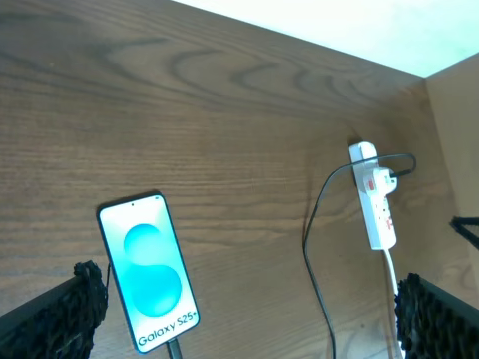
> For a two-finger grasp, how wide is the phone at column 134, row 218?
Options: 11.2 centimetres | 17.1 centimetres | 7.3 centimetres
7.3 centimetres
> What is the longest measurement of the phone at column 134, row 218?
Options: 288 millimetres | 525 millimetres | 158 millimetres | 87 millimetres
158 millimetres
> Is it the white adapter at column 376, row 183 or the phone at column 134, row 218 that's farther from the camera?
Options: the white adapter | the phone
the white adapter
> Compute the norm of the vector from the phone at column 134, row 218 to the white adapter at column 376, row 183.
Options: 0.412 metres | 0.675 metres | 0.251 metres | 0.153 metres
0.412 metres
